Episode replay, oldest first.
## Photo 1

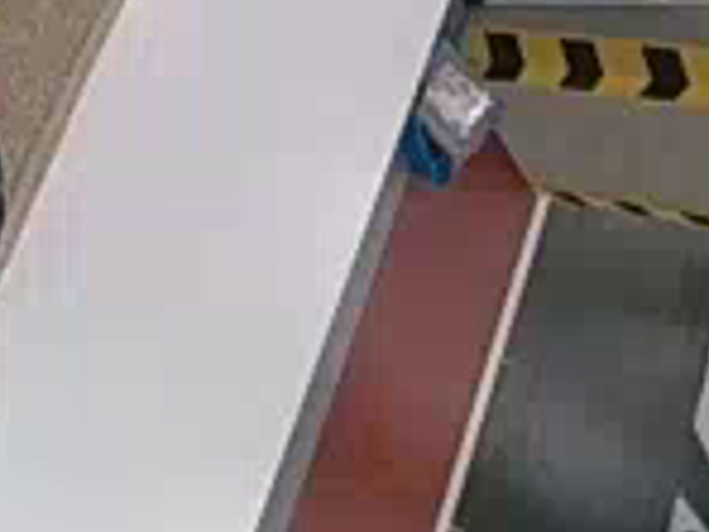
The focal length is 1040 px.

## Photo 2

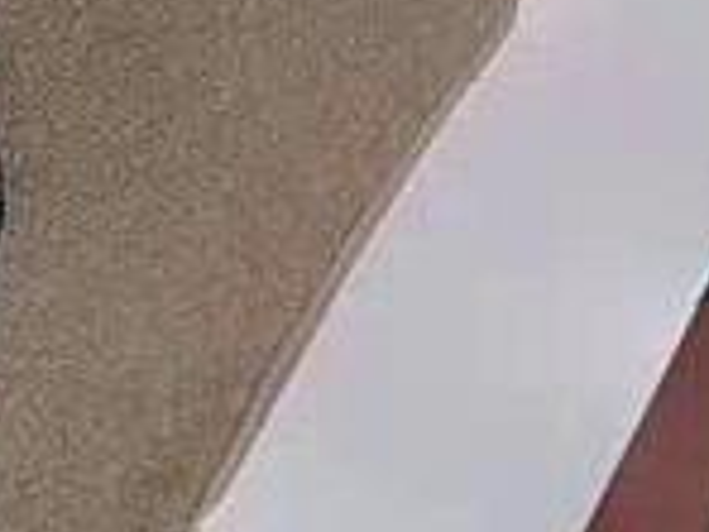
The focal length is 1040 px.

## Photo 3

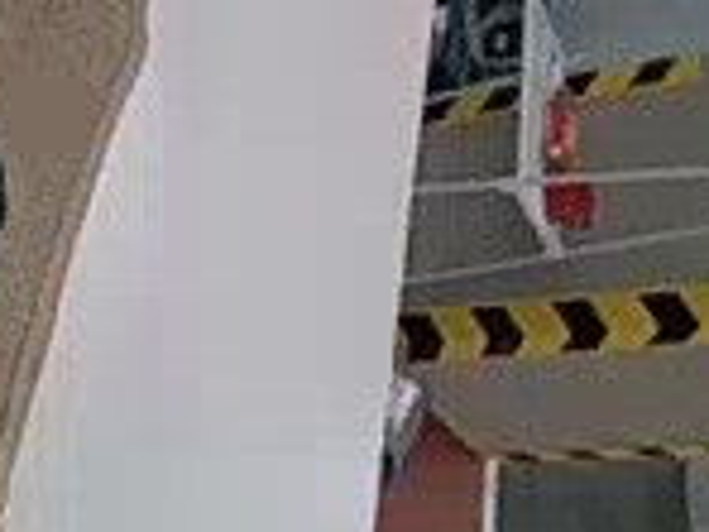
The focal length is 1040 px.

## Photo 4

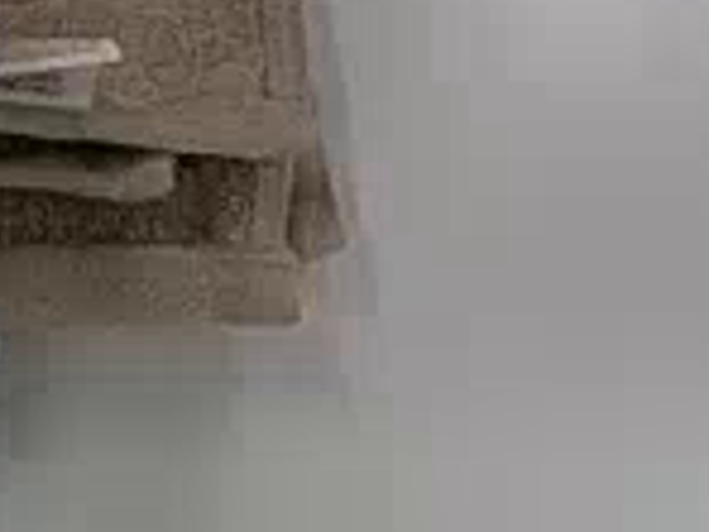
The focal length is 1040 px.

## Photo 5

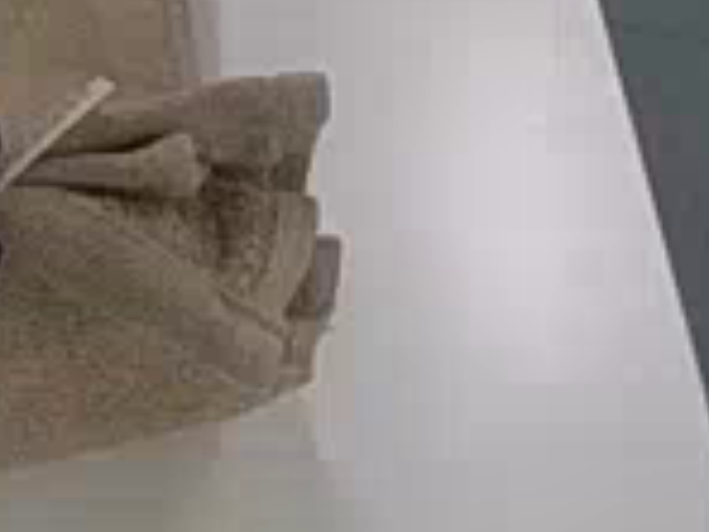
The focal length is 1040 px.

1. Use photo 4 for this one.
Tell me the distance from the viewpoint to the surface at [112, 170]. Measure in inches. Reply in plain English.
The camera is separated from the surface at [112, 170] by 7.5 inches.
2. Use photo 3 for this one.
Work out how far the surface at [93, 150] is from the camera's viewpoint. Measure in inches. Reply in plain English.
Along the camera's viewing axis, the surface at [93, 150] is 13.2 inches out.
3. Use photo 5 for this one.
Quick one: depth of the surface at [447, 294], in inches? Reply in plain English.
From the lens, the surface at [447, 294] is about 15.8 inches away.
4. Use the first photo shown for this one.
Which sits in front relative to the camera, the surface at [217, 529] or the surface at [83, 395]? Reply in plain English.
Weighing the surface at [217, 529] against the surface at [83, 395] for camera distance, the nearer is the surface at [83, 395].
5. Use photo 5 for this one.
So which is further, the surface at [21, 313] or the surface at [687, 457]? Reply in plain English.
Depth comparison of the surface at [21, 313] and the surface at [687, 457]: the farther is the surface at [687, 457].
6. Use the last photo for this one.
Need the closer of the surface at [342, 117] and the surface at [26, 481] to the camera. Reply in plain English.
For the surface at [342, 117] versus the surface at [26, 481], closer to the camera is the surface at [26, 481].
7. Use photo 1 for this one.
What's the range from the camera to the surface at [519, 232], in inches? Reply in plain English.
The camera's distance to the surface at [519, 232] comes out to 123.9 inches.
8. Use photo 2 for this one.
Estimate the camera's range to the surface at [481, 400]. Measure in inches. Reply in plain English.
The surface at [481, 400] is at a depth of 14.7 inches.
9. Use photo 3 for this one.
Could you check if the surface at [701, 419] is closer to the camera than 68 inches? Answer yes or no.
no
